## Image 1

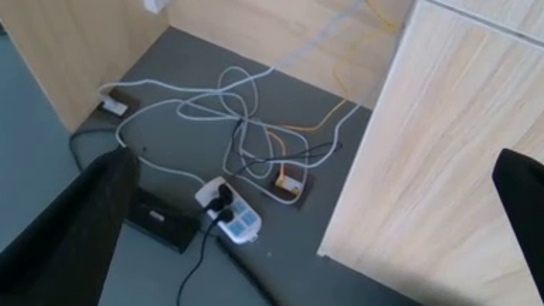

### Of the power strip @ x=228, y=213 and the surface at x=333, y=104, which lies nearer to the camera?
That would be the power strip @ x=228, y=213.

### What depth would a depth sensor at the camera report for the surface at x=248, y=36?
About 120.6 cm.

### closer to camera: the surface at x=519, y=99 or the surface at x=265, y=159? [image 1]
The surface at x=519, y=99 is nearer.

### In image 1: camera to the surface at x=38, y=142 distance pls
Approximately 112.5 cm.

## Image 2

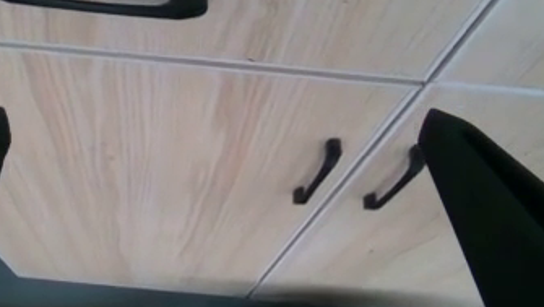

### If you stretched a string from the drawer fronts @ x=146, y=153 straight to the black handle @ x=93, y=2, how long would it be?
Best guess: 20.8 cm.

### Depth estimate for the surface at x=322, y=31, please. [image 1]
I'd say 108.4 cm.

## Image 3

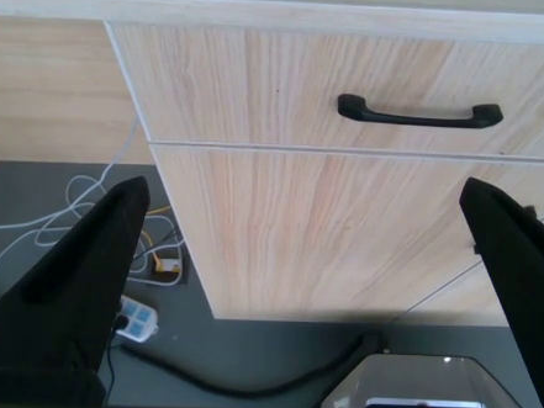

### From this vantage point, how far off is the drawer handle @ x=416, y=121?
30.1 cm from the camera.

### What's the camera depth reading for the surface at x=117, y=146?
Maybe 106.0 cm.

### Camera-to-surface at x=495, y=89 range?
It's 29.2 cm away.

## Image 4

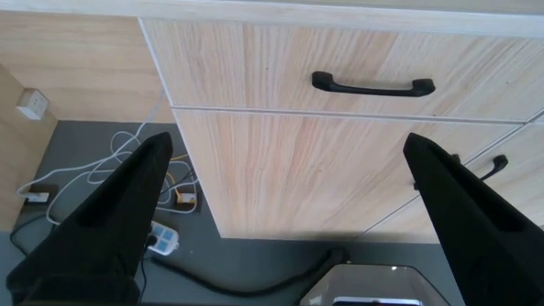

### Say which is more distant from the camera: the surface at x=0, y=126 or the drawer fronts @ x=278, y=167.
The surface at x=0, y=126 is further.

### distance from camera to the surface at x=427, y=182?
The camera is 11.2 cm from the surface at x=427, y=182.

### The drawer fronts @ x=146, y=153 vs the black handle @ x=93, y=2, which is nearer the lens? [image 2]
The black handle is closest.

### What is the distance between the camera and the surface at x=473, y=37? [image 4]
About 26.4 cm from the camera.

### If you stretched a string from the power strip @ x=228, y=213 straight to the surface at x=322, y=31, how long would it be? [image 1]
46.1 cm

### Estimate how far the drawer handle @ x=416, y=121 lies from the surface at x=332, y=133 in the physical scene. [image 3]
It comes to 6.9 cm.

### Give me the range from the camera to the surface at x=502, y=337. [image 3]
The depth is 100.6 cm.

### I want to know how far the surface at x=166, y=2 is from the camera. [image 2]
Maybe 30.5 cm.

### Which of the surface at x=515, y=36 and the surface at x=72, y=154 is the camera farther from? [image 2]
It would be the surface at x=72, y=154.

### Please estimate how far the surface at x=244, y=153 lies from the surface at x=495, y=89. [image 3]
Around 20.3 cm, point to point.

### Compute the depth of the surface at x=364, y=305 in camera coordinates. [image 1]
Close to 97.2 cm.

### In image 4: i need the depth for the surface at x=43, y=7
24.0 cm from the camera.

